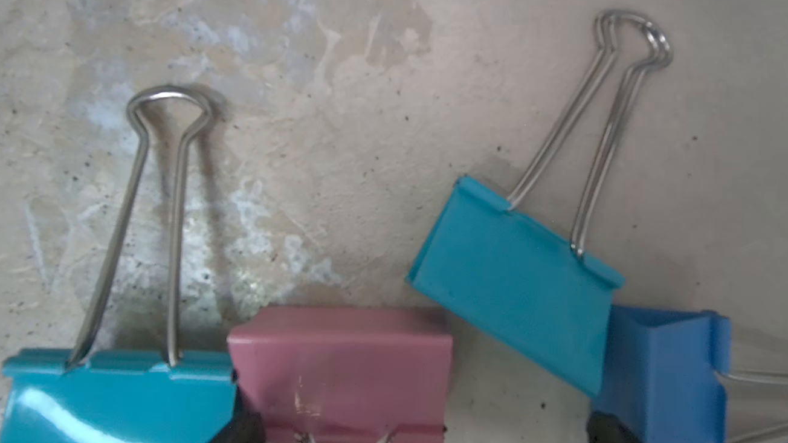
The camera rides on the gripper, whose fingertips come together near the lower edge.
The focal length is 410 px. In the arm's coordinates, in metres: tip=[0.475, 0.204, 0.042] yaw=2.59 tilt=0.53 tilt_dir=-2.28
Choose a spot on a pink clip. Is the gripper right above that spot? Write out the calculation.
Pink clip: at (342, 371)
Where the gripper would land: (425, 427)
Gap right in the image ≈ -0.021 m
Gap up in the image ≈ 0.014 m
Image right, in the arm's axes = (cos(yaw), sin(yaw)) = (cos(2.59), sin(2.59)) = (-0.852, 0.524)
Image up, in the arm's axes = (-sin(yaw), cos(yaw)) = (-0.524, -0.852)
Move = gap right × image right + gap up × image up = -0.021 × (-0.852, 0.524) + 0.014 × (-0.524, -0.852) = (0.011, -0.023) m
New position = tip + move = (0.475, 0.204) + (0.011, -0.023) = (0.486, 0.181) m
Distance to move = √(0.011² + (-0.023)²) = 0.025 m
Lined up (within 0.02 m)? 0.025 ≥ 0.02, so no
